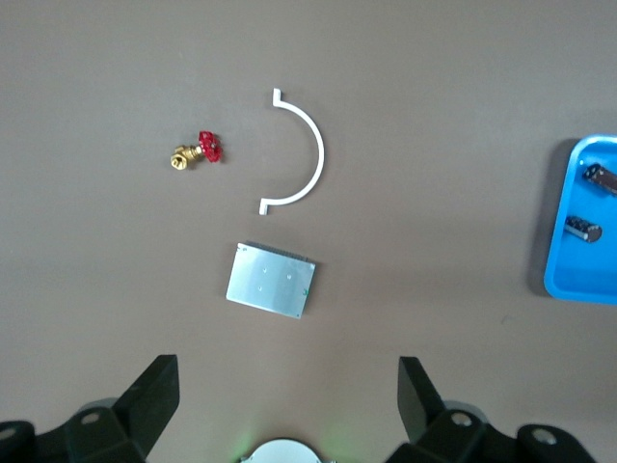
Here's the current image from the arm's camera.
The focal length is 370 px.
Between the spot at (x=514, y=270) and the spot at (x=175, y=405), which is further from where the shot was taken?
the spot at (x=514, y=270)
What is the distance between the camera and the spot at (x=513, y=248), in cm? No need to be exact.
63 cm
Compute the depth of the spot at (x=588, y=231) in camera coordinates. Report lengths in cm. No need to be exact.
56 cm
